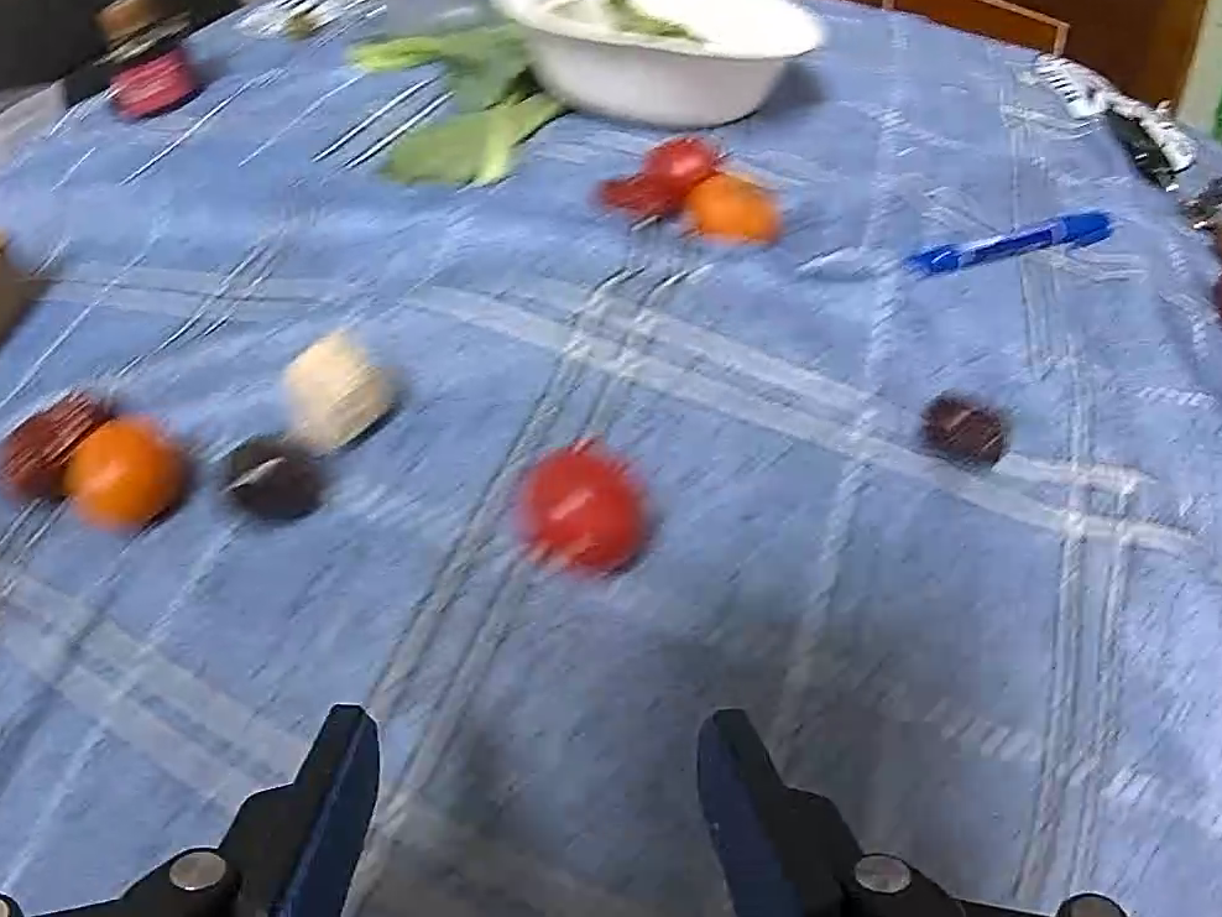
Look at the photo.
Is the width of the red tomato seen at (583, 517) too great for fingers that open to 0.06 m? (Y/N)
Answer: N.
Moving the blue checked cloth seen at (1071, 668) toward the red tomato seen at (583, 517): is that a move to the left or to the right in this view?
Answer: Left.
Across the image, toward the white bowl seen at (755, 32), which way does the blue checked cloth seen at (1071, 668) need to go? Left or right?
Answer: Left.
which way does the red tomato seen at (583, 517) move in the image to get to the white bowl seen at (755, 32), up or down?
Answer: Up.
would the white bowl seen at (755, 32) travel farther from the camera or closer to it on its way to the red tomato seen at (583, 517)?
Answer: Closer.
